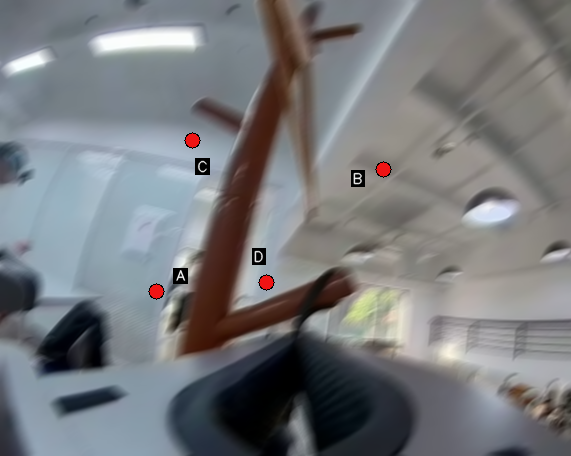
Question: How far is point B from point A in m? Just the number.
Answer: 3.77

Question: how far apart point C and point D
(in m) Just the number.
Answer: 2.06

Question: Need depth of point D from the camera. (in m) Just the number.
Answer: 2.10

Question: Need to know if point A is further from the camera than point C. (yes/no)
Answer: no

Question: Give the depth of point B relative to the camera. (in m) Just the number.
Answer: 3.20

